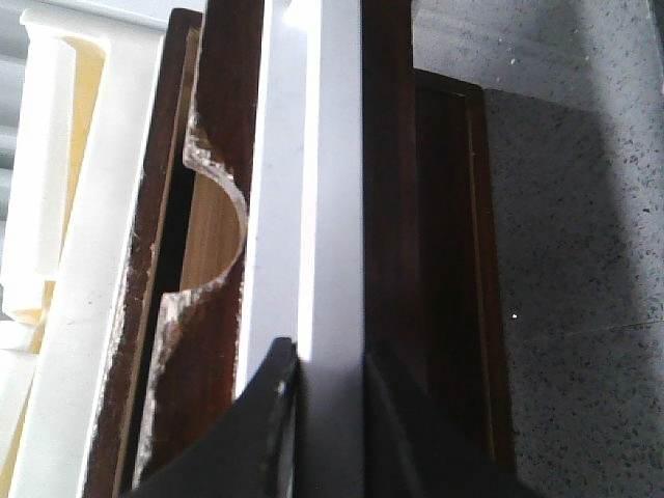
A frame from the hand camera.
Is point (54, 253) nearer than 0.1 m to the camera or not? no
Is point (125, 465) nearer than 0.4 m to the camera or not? yes
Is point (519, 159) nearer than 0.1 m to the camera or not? no
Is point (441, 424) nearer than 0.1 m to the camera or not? yes
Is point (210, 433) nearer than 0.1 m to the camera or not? yes
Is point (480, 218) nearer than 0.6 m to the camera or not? yes
